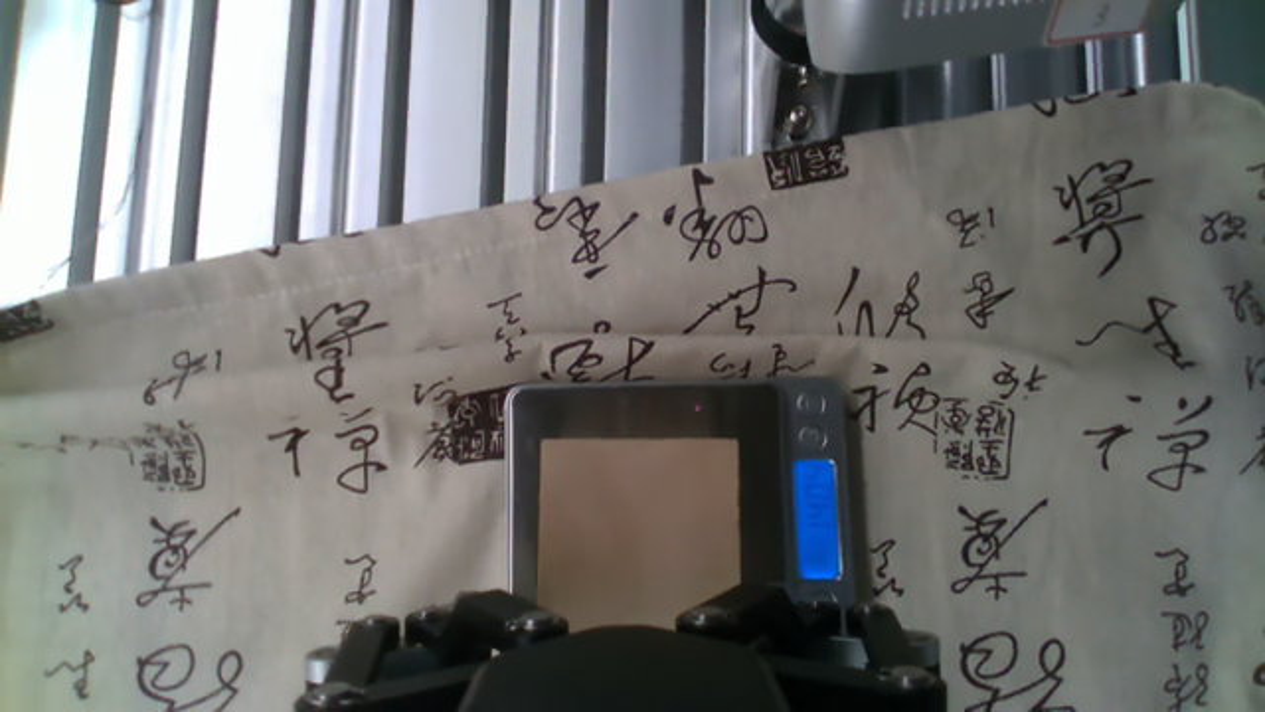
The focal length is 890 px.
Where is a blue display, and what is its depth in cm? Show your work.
Pixel: (815, 471)
Edge pixels: (813, 462), (821, 581)
Size in the image = sqrt((821 - 813)**2 + (581 - 462)**2) = 119 px
Actual size ~ 4.2 cm
Depth = focal length * actual size / size in the image = 890 * 4.2 / 119 = 31.4 cm
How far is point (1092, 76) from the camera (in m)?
0.360
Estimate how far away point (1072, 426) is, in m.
0.328
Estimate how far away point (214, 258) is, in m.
0.334
